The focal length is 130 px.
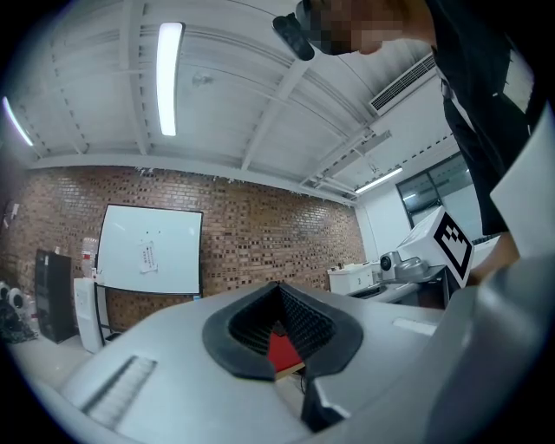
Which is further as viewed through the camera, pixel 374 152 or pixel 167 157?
pixel 374 152

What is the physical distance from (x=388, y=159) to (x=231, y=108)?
352.5 cm

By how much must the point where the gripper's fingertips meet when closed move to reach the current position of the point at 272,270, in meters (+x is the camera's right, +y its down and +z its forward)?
(-0.084, 0.732, 1.844)

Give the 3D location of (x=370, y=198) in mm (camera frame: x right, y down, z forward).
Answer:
(2885, -696, 3531)

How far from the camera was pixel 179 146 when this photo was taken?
5.739 ft

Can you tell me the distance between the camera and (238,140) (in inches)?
74.62

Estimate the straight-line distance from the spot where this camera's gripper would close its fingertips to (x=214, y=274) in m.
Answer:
1.776

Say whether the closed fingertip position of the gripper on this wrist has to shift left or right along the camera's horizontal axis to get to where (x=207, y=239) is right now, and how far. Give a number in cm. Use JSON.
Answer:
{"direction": "left", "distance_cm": 95.5}

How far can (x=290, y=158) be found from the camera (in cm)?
241.2

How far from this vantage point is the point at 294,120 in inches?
65.47

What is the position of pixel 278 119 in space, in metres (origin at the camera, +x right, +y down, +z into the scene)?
(0.017, -1.473, 1.620)

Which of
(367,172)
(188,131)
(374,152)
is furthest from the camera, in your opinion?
(367,172)

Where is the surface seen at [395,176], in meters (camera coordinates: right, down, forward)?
(3.401, -1.281, 2.934)

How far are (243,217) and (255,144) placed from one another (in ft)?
3.748

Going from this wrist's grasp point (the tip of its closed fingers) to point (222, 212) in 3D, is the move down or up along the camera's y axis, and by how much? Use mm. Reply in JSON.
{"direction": "up", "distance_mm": 168}

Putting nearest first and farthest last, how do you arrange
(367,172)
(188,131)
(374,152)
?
(188,131) → (374,152) → (367,172)

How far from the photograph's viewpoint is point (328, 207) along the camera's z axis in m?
3.214

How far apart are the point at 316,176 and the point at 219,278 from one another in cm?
267.2

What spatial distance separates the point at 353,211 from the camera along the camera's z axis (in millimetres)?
3870

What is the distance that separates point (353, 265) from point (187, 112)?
166.86 inches

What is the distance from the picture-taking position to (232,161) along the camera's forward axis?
2.358 metres

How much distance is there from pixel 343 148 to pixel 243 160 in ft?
5.828

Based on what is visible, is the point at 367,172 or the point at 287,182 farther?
the point at 367,172

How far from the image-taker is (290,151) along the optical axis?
224.4cm

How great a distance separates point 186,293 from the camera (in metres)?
1.087

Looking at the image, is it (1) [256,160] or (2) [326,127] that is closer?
(2) [326,127]

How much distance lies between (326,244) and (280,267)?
49.21 inches
